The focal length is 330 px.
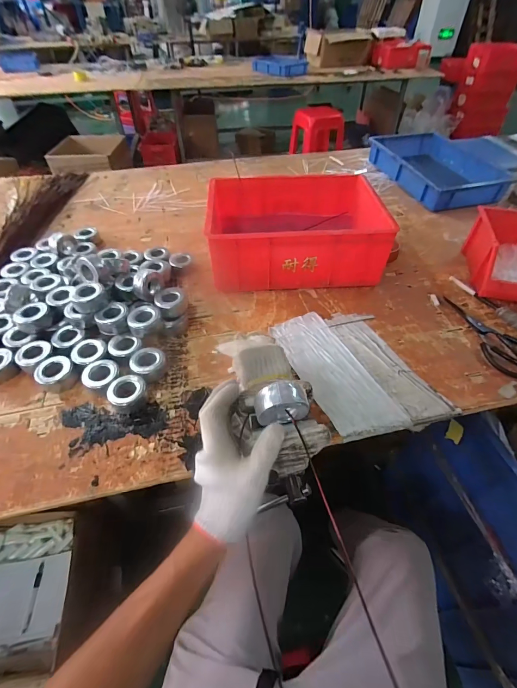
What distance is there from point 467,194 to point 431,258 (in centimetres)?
33.8

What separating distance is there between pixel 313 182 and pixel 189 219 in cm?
40.4

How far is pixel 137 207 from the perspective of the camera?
1102mm

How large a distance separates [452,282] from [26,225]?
1.24 metres

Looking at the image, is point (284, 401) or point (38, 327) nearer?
point (284, 401)

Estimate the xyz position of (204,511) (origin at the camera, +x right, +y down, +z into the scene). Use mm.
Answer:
(-59, 183, 362)

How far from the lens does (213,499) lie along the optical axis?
0.36 m

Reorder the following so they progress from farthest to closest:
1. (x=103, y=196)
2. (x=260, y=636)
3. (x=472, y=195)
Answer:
(x=103, y=196)
(x=472, y=195)
(x=260, y=636)

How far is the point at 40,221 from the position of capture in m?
1.06

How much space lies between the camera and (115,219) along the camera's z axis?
104.8 cm

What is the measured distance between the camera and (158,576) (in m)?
0.34

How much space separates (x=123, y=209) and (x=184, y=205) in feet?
0.65

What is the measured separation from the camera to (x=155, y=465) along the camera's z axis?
51.2 centimetres

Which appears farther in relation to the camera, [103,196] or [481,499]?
[103,196]

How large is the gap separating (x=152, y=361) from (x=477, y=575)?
32.97 inches

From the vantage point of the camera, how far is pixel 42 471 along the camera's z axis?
19.87 inches

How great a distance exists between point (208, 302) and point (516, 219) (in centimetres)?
80.0

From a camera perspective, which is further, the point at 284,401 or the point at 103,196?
the point at 103,196

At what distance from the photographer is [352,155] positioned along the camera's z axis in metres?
1.43

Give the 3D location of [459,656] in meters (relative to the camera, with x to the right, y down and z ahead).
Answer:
(0.564, 0.880, 0.936)

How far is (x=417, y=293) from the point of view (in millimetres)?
782

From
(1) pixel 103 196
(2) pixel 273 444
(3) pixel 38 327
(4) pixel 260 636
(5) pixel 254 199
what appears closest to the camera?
(2) pixel 273 444

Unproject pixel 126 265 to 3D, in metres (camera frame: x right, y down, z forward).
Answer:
(-0.290, -0.173, 0.732)
